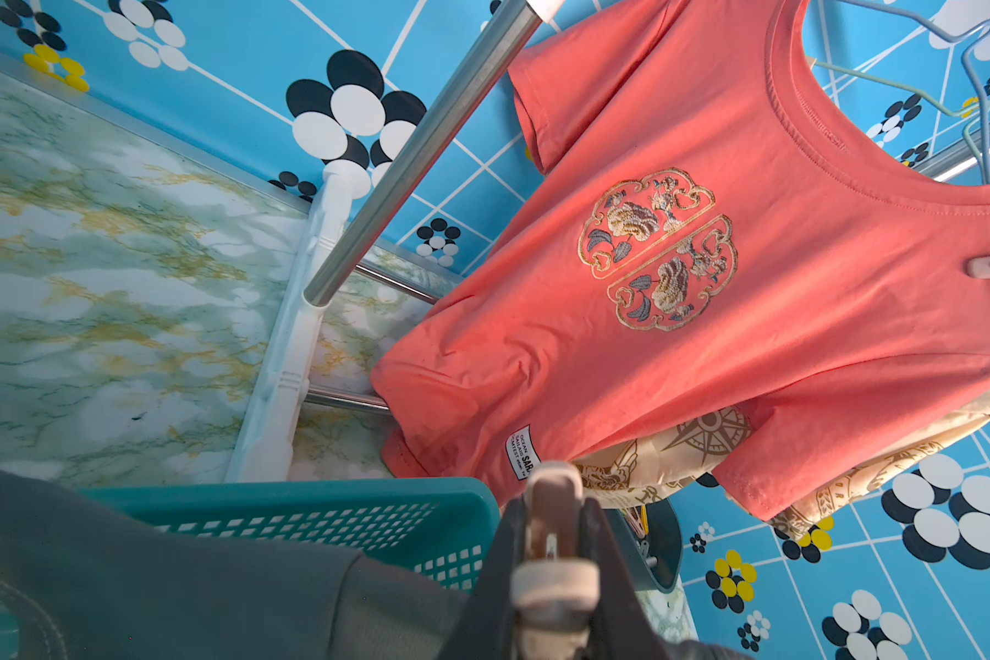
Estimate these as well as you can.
Move the jaws to point at the teal slotted basket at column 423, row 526: how far each way?
Left: 11.3 centimetres and down: 23.6 centimetres

Along the gripper's forward direction, how far do the fingertips have left to the teal slotted basket?
16.0 centimetres

